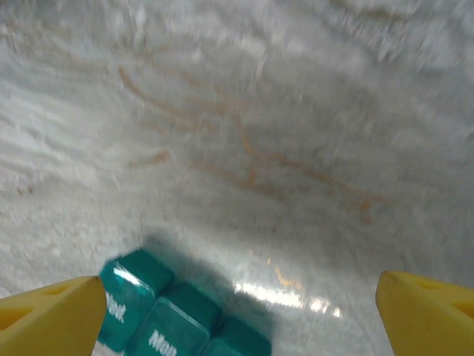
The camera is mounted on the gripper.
Query: how far left-right is the teal container @ x=134, y=277 relative to the hand
Result: 0.05 metres left
Query: What's the along-axis gap between the gripper tips and the teal container @ x=134, y=277?
Result: 0.03 metres
Query: If the end effector travels 0.04 metres straight along where it's pointed, does it stop short of the teal box @ x=235, y=340?
Result: No
Query: Is the pointing axis of your fingers within 0.032 metres of the teal box @ x=235, y=340?
Result: No
